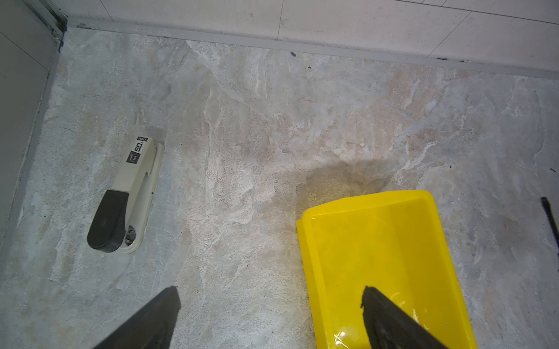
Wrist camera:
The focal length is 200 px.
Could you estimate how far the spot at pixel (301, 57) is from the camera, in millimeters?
366 millimeters
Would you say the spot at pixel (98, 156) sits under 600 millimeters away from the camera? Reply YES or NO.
YES
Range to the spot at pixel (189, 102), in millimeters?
320 millimeters
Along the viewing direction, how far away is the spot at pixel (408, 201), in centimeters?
28.2 centimeters
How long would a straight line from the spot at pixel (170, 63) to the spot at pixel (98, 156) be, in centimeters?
17.8 centimeters
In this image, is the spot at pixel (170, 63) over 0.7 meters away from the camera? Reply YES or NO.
NO
